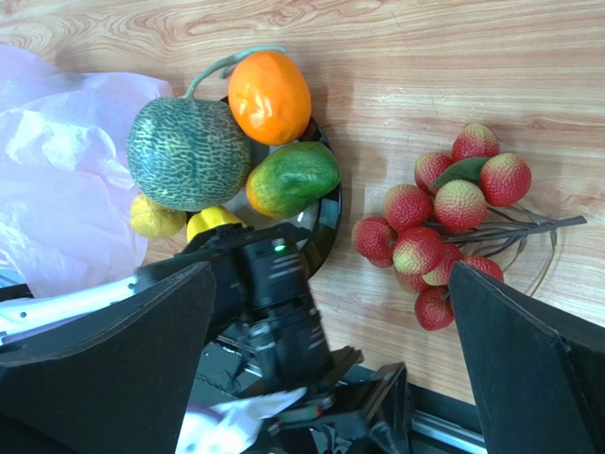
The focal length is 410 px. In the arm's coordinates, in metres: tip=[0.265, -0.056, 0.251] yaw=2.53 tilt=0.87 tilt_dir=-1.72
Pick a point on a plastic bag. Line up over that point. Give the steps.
Plastic bag: at (36, 189)
Where the gripper would land: (446, 220)
Gap right in the picture ≈ -0.429 m
Gap up in the picture ≈ 0.023 m
Picture right, in the arm's axes = (cos(yaw), sin(yaw)) = (cos(2.53), sin(2.53)) = (-0.819, 0.574)
Picture up, in the arm's axes = (-sin(yaw), cos(yaw)) = (-0.574, -0.819)
Move = gap right × picture right + gap up × picture up = -0.429 × (-0.819, 0.574) + 0.023 × (-0.574, -0.819) = (0.338, -0.265) m
New position = tip + move = (0.265, -0.056) + (0.338, -0.265) = (0.603, -0.321) m
Length of the move = √(0.338² + (-0.265)²) = 0.429 m
Lined up to begin with (within 0.02 m)? 0.429 ≥ 0.02, so no
